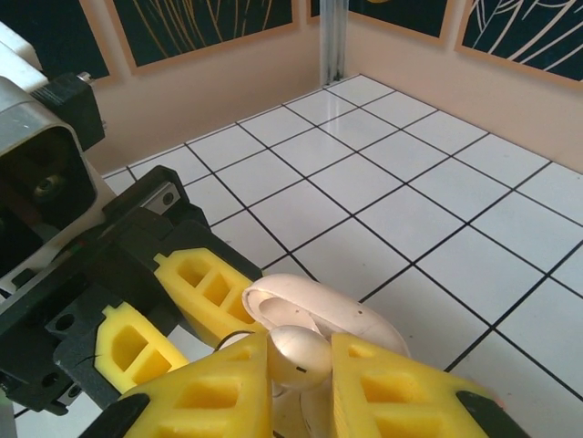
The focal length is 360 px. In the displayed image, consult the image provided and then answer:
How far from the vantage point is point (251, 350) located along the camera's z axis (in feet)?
0.267

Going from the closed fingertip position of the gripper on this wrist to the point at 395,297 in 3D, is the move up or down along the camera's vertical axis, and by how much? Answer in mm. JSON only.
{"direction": "down", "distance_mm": 44}

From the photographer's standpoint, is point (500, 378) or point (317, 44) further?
point (317, 44)

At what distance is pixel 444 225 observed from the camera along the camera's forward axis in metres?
0.444

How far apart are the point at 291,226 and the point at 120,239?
330 mm

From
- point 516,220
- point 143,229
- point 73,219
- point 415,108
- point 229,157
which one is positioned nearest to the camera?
point 73,219

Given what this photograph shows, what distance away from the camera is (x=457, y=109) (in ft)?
1.996

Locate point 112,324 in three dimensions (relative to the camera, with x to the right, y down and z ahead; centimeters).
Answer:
(-5.7, 3.3, 11.5)

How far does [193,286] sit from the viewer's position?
13.3 centimetres

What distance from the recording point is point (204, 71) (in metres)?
0.639

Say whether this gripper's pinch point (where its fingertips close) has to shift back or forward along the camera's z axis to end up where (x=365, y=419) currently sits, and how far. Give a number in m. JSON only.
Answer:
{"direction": "back", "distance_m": 0.037}

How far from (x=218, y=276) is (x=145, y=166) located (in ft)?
1.626

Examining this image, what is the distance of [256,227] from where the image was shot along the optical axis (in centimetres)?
46.0

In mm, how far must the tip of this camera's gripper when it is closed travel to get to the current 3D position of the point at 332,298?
18

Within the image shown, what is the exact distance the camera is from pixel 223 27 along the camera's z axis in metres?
0.619

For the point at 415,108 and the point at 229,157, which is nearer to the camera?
the point at 229,157

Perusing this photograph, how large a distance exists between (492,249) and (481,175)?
5.49 inches

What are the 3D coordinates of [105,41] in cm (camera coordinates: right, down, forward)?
(-27.6, -26.8, 52.8)

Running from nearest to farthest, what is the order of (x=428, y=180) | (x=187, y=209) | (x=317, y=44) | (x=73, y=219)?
(x=73, y=219)
(x=187, y=209)
(x=428, y=180)
(x=317, y=44)

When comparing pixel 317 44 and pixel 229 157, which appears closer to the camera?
pixel 229 157

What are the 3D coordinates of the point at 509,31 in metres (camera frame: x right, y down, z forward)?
(0.302, -0.264, 0.492)

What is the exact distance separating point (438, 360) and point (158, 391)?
322 mm

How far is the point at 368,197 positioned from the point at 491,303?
196 mm

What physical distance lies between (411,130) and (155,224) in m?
0.544

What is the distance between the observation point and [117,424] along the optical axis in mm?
56

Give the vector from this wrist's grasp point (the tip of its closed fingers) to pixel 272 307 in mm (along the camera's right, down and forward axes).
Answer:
(-8, -9, 16)

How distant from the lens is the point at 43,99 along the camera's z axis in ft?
0.320
